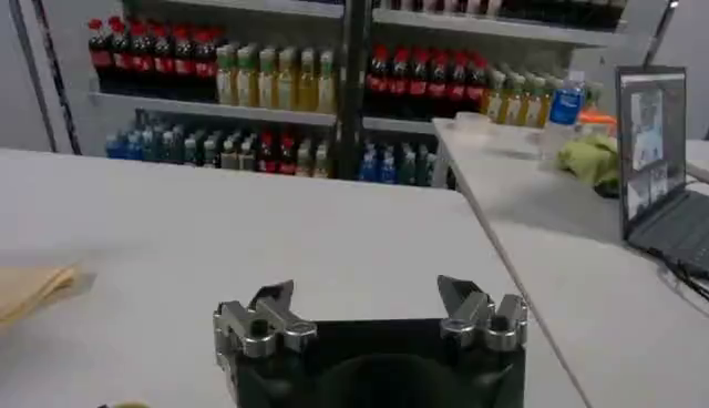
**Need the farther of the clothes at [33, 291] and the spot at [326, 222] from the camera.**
the spot at [326, 222]

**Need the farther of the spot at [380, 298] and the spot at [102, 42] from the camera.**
the spot at [102, 42]

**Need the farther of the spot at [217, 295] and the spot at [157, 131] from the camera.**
the spot at [157, 131]

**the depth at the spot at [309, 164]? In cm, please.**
142.6 cm

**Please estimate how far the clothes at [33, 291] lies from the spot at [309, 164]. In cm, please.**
111.8 cm

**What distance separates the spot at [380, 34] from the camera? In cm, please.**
146.1 cm

